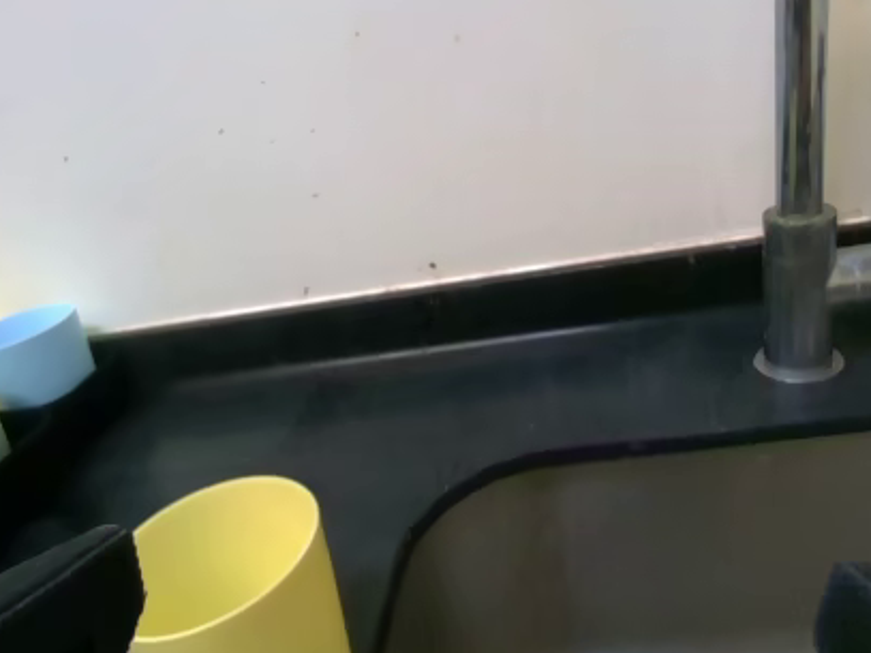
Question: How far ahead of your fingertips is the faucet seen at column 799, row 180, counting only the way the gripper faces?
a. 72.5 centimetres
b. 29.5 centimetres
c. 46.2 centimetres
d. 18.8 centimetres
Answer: b.

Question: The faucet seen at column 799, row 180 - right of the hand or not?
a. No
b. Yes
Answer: b.

